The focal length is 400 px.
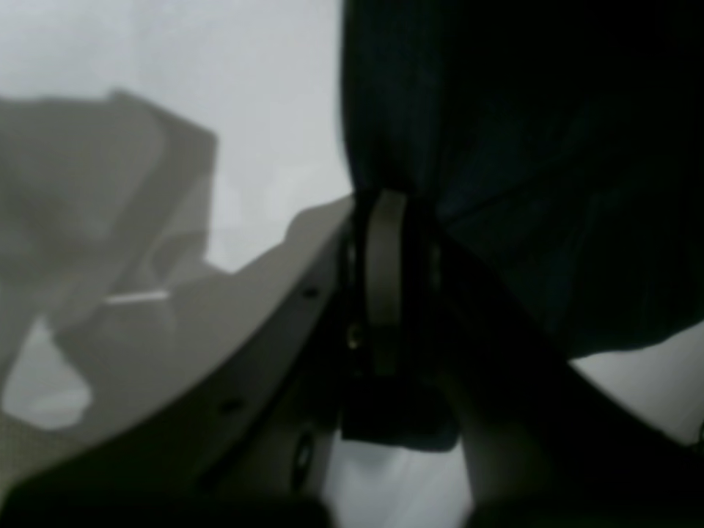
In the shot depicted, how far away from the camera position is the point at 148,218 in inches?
4.01

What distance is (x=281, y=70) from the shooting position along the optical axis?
0.10m

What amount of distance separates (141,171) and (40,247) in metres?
0.03

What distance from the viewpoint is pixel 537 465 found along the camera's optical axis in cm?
5.0

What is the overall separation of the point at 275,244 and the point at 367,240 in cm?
3.6

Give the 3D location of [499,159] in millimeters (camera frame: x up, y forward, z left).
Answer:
(37, 136, -52)

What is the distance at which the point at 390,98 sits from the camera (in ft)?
0.35

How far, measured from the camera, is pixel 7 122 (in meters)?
0.08

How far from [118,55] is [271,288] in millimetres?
66

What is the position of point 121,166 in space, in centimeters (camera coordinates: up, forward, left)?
(2.1, 9.4, 5.0)

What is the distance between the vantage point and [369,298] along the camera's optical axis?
9.2cm

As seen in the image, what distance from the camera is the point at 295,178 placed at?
0.11 m

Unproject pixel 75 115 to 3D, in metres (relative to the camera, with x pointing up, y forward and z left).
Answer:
(0.030, 0.087, 0.055)

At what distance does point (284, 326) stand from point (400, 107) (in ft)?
0.23

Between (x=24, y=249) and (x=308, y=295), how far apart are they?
2.54 inches

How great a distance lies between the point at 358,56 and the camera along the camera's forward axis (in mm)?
101

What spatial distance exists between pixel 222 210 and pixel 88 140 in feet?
0.10

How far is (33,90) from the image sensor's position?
8.3 centimetres
